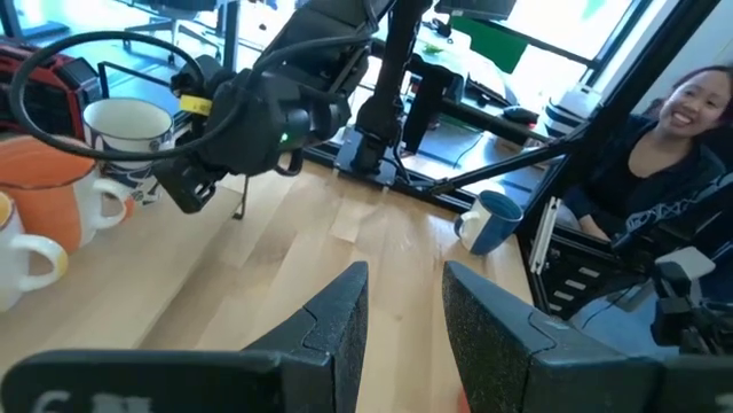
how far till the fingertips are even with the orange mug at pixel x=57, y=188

Along the gripper's pointing direction, the orange mug at pixel x=57, y=188 lies ahead of the fingertips by 22.3 centimeters.

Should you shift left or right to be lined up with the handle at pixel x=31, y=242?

Compared with the jaws, the handle at pixel x=31, y=242 is off to the left.

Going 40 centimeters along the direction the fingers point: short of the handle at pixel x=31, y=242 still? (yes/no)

no

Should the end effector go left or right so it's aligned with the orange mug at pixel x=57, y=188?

Horizontally, the orange mug at pixel x=57, y=188 is offset from the gripper to the left.

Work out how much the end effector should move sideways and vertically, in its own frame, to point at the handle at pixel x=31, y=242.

The in-plane displacement from the gripper axis to the handle at pixel x=31, y=242 amounts to 29.2 centimeters to the left and 7.4 centimeters down.

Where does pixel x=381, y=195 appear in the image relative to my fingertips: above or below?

Pixel x=381, y=195 appears above the fingertips in the image.

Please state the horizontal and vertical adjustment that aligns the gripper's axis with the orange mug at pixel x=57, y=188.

The sideways and vertical offset from the gripper's axis to the orange mug at pixel x=57, y=188 is 29.5 centimeters to the left and 4.0 centimeters down.

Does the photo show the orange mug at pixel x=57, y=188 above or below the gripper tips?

In the photo, the orange mug at pixel x=57, y=188 is above the gripper tips.

